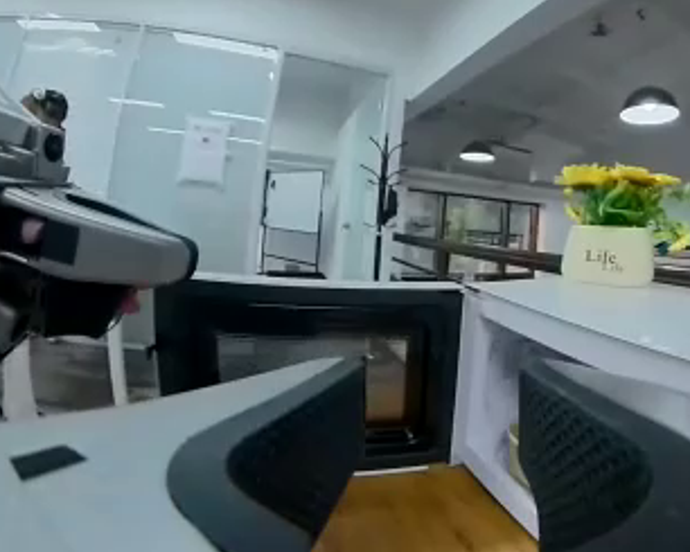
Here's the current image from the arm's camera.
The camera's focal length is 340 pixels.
(1) Is the spot at 310,156 nearer than 5 m to the camera or not? (yes/no)
Solution: yes
(2) 1 m — is the spot at 233,224 closer than that to the camera? (yes/no)
Solution: no
(3) From this vantage point, how far off is the spot at 264,325?
Solution: 0.37 m
(4) From where the camera is, is the spot at 639,95 the more distant one compared to the spot at 422,453? (yes/no)
Solution: yes
(5) How far from the camera would you say the spot at 339,339 is?
Solution: 0.38 m
(6) From this vantage point, how far off is the spot at 357,75?
Solution: 2.42 m
